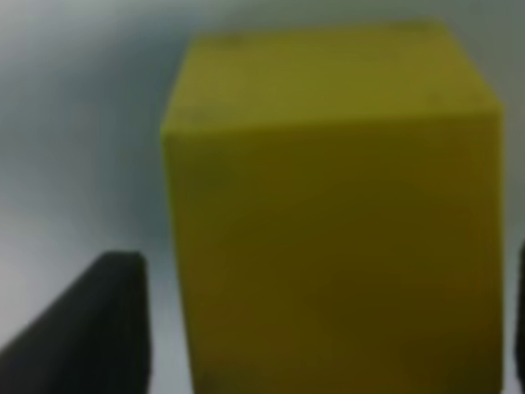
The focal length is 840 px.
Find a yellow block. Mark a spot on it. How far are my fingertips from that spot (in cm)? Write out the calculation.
Where the fingertips would meet: at (312, 291), depth ~ 12.0 cm
Yellow block: at (332, 192), depth ~ 10.0 cm
Ahead = object depth - fingertip depth = 10.0 - 12.0 = -2.0 cm
Right of the fingertips ~ 0.2 cm
Down from the fingertips ~ -1.7 cm
Distance = sqrt(ahead**2 + right**2 + down**2) = sqrt((-2.0)**2 + 0.2**2 + (-1.7)**2) = 2.6 cm
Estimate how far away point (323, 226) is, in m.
0.101
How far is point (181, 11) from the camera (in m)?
0.133
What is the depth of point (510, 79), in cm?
13.7
